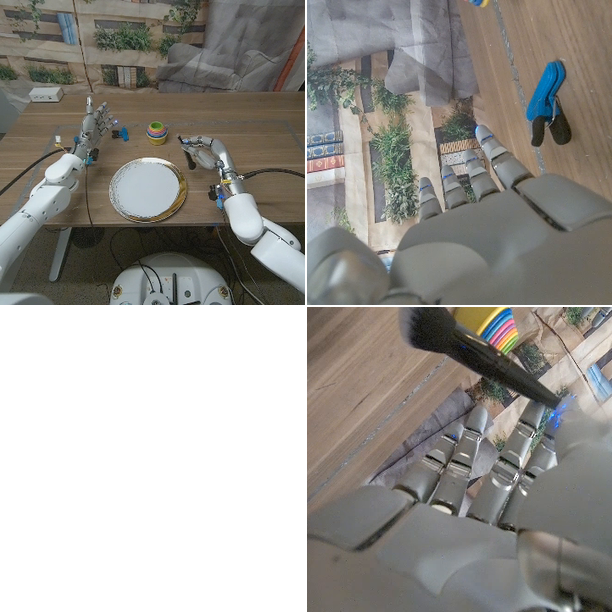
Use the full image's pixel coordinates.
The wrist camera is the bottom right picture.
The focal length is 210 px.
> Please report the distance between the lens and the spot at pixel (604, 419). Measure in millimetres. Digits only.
667
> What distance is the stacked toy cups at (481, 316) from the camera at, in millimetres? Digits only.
280
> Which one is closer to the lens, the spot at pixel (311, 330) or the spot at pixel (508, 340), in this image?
spot at pixel (311, 330)
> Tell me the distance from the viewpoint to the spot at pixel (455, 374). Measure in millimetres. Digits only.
554
